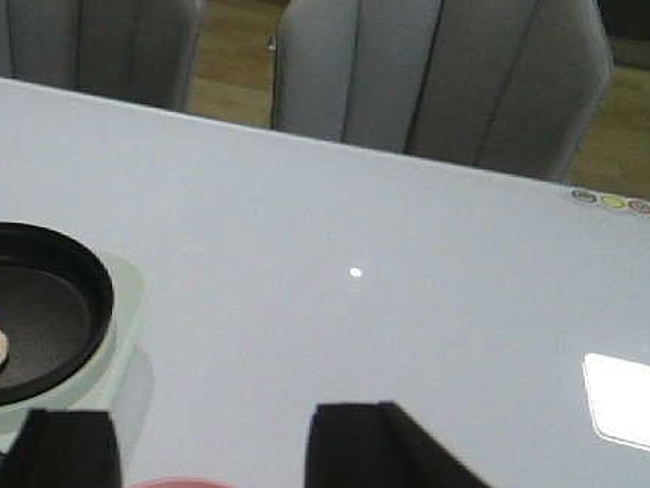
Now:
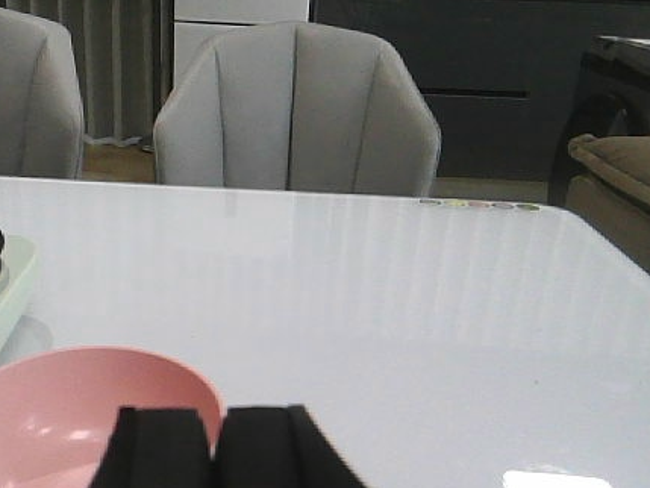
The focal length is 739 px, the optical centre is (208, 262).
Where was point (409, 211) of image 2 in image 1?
[559, 206]
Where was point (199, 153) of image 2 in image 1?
[326, 58]
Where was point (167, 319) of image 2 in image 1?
[272, 365]
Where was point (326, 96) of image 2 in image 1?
out of view
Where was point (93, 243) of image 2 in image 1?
[202, 226]
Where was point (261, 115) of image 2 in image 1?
[403, 11]
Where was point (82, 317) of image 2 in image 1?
[185, 350]
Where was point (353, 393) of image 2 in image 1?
out of view
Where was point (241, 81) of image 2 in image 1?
out of view
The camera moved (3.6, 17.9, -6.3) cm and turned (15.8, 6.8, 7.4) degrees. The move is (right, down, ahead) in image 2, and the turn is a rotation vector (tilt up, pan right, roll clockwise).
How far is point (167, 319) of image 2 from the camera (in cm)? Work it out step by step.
In image 1: (272, 365)
Lens distortion: small
With the camera's turn undone = (272, 365) rotated by (-15.8, -6.8, -7.4) degrees = (213, 581)
Shift in y = 581 - 319 = 262 px
Pixels from centre = 581 - 262 = 319 px
Depth = (focal length * move down - pixels from centre * move ahead) / shift = (739 * 17.9 - 319 * (-6.3)) / 262 = (13228.1 - (-2009.7)) / 262 = 15237.8 / 262 = 58.2 cm
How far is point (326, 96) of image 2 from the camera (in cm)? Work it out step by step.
In image 1: out of view, so can't triangulate
Depth ≈ 131.8 cm
